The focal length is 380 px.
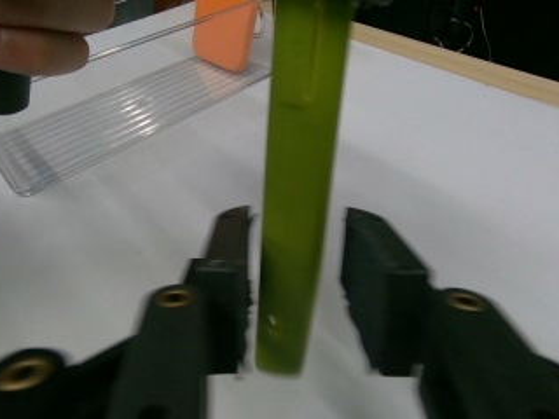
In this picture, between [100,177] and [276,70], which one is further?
[100,177]

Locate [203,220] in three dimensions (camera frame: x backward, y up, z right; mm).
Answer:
(-237, -7, -48)

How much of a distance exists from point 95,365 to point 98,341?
0.453 feet

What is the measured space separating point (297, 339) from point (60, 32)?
0.150 meters

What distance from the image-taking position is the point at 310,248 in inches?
3.45

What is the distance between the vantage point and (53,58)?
147mm

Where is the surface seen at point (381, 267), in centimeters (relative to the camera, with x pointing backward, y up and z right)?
(-7.5, -1.1, 2.0)

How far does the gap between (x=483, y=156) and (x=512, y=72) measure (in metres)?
0.199

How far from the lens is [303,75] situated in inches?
2.98

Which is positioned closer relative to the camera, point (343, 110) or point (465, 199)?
point (465, 199)

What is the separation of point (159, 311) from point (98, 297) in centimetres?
15.8

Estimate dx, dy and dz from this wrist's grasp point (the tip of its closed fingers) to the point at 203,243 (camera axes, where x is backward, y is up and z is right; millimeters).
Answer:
(-111, -14, -48)

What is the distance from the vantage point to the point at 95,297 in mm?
199

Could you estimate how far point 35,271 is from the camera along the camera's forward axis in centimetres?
21.0

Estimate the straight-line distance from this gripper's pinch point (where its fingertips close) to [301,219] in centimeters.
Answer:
2.7

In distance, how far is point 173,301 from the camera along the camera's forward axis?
6.8 cm

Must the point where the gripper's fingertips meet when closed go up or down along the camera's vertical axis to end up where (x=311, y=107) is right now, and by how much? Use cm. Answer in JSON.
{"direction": "up", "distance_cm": 2.7}

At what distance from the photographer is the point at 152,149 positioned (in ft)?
0.954

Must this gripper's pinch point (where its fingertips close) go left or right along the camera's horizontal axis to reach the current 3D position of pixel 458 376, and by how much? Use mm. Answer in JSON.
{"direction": "right", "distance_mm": 23}

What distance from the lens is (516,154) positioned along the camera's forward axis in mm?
280

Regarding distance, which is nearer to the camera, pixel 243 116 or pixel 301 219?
pixel 301 219

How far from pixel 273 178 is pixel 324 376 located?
0.121 metres

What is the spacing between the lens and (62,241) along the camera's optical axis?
226mm

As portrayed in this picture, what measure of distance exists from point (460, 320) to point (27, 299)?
0.216 meters

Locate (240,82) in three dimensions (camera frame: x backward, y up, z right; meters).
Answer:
(-0.361, 0.121, -0.038)

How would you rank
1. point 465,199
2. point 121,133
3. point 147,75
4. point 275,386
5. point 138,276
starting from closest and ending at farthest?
point 275,386 < point 138,276 < point 465,199 < point 121,133 < point 147,75

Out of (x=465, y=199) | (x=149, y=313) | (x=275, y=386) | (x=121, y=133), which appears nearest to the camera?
(x=149, y=313)
